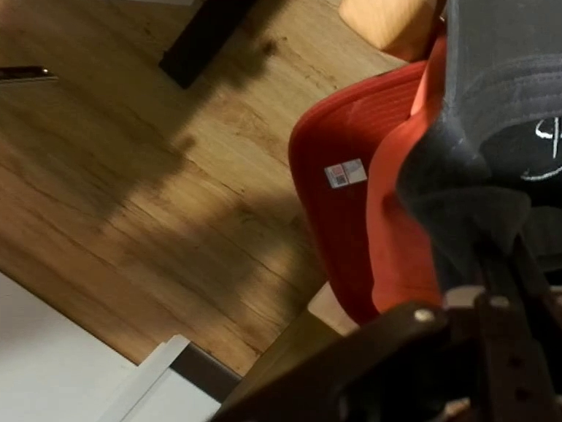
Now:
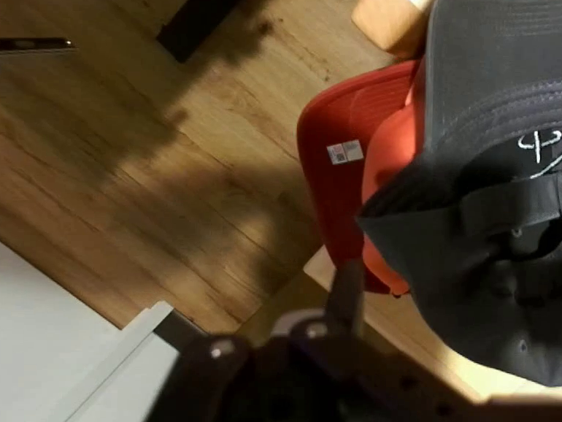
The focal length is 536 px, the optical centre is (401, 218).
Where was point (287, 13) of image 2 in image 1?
[291, 31]
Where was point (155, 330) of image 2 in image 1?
[172, 365]
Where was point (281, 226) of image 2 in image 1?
[296, 252]
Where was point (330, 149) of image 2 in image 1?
[329, 170]
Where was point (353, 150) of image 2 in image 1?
[355, 171]
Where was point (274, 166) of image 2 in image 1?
[286, 189]
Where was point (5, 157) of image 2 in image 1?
[15, 195]
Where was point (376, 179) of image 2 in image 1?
[381, 204]
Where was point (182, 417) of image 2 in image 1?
on the gripper
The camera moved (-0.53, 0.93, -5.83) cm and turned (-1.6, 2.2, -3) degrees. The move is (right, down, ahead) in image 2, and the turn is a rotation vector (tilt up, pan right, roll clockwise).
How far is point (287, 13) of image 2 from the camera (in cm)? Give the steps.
Same point in image 1: (291, 31)
Lens distortion: small
With the camera's turn undone = (291, 31) rotated by (1.6, -2.2, 3) degrees = (279, 6)
Parallax in x = 279 - 287 = -8 px, too small to triangulate
Estimated depth ≈ 113.9 cm
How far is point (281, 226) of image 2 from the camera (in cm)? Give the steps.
Same point in image 1: (296, 252)
Lens distortion: small
With the camera's turn undone = (296, 252) rotated by (1.6, -2.2, 3) degrees = (273, 231)
Parallax in x = 273 - 281 = -8 px, too small to triangulate
Estimated depth ≈ 130.3 cm
